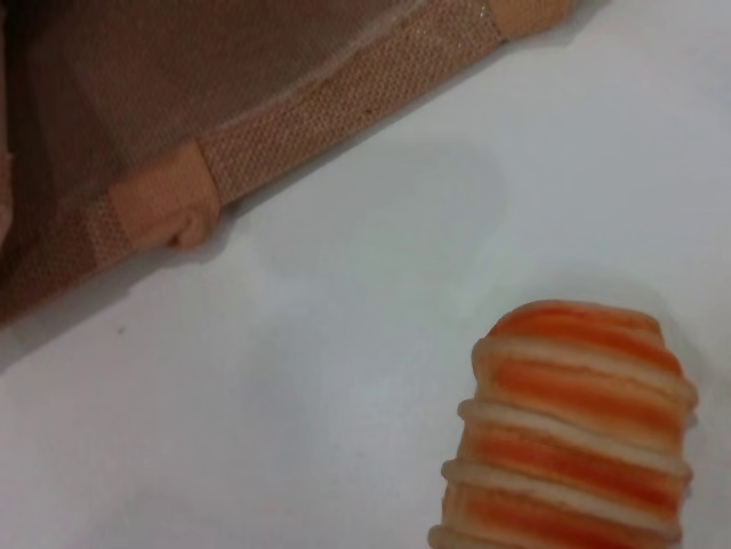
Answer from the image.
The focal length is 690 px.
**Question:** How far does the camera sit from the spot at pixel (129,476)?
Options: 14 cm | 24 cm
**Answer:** 24 cm

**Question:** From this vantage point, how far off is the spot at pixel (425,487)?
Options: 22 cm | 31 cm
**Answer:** 22 cm

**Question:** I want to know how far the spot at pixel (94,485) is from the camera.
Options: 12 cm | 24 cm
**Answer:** 24 cm

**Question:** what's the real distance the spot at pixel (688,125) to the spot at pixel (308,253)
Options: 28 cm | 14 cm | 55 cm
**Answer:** 14 cm

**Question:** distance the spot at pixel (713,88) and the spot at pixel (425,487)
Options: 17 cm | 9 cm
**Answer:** 17 cm

